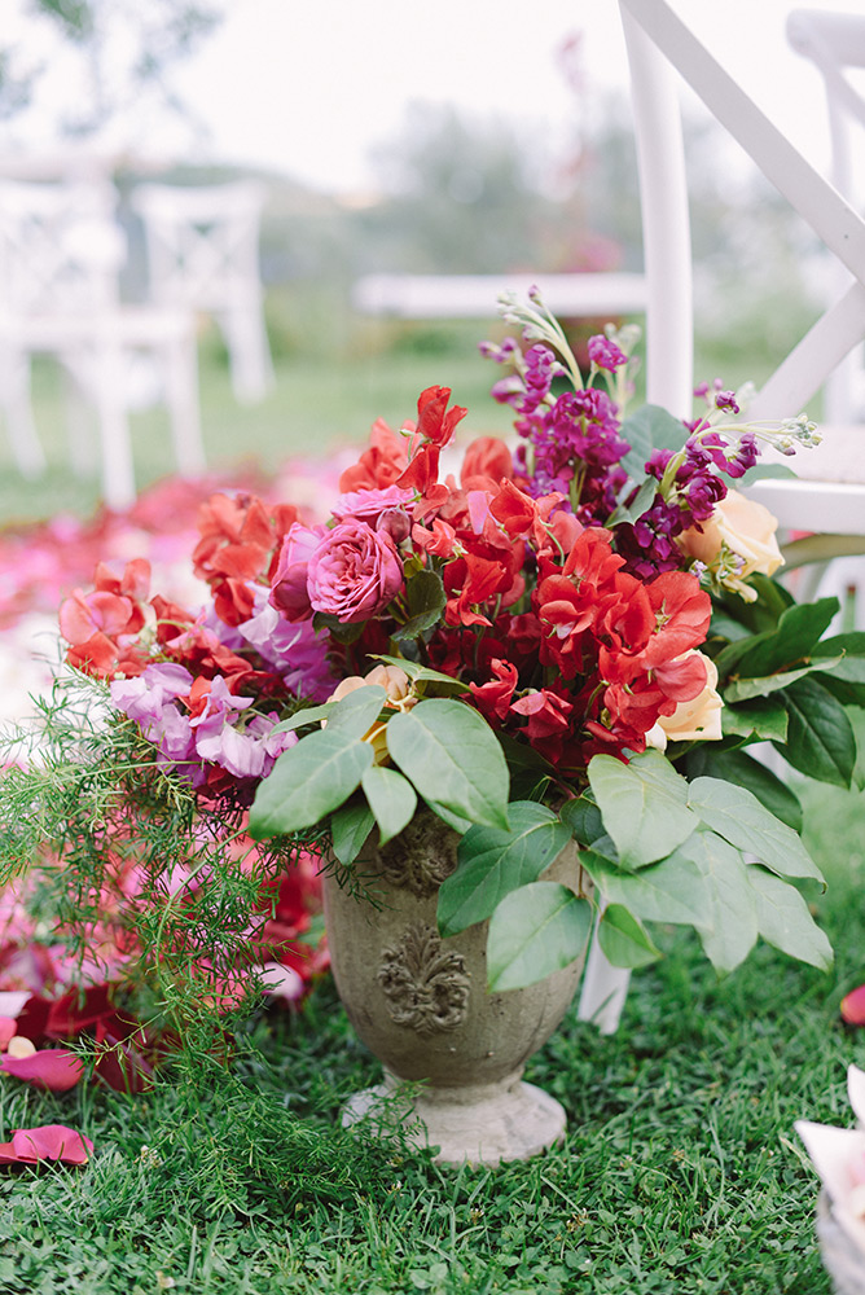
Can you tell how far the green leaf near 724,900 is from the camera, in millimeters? 1110 mm
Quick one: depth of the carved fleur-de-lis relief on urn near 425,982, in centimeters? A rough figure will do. 128 cm
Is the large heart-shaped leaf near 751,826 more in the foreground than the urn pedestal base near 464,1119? Yes
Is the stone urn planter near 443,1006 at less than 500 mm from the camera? No
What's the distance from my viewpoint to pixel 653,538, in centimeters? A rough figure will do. 128 cm
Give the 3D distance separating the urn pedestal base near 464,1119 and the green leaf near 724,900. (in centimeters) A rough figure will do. 36 cm
